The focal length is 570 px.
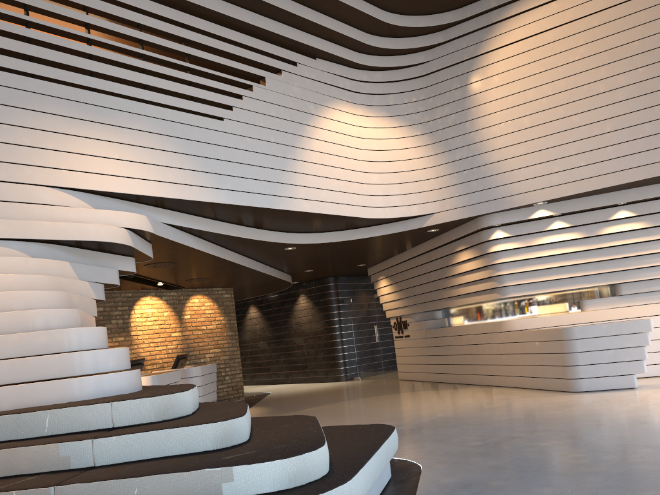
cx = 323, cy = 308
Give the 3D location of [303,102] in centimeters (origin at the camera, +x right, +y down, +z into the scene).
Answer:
(-27, -289, 796)

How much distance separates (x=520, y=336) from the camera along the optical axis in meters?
8.84

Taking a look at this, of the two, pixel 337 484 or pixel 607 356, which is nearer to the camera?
pixel 337 484

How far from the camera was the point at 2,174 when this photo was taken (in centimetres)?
511

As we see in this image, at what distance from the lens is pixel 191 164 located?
6535 millimetres

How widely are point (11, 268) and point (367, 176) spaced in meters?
5.37

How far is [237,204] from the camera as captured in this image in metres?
6.93

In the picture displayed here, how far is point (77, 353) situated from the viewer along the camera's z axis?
406 cm

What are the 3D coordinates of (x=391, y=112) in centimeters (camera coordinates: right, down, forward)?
(108, -310, 897)

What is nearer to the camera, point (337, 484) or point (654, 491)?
point (337, 484)

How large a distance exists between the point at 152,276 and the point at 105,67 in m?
4.28

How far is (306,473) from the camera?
119 inches

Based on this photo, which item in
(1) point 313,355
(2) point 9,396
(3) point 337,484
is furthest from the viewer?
(1) point 313,355

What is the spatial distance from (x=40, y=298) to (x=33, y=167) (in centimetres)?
149

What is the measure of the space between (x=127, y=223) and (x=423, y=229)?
16.1 ft

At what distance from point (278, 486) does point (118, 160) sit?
429 centimetres

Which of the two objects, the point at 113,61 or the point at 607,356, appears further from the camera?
the point at 607,356

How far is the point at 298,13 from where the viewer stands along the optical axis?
7.48m

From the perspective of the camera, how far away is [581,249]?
8419 millimetres

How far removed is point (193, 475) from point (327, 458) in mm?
752

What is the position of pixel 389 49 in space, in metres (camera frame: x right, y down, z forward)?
(1.01, -3.97, 8.68)

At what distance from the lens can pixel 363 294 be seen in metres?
14.2

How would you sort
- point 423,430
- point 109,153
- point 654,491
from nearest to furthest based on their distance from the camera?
point 654,491
point 109,153
point 423,430
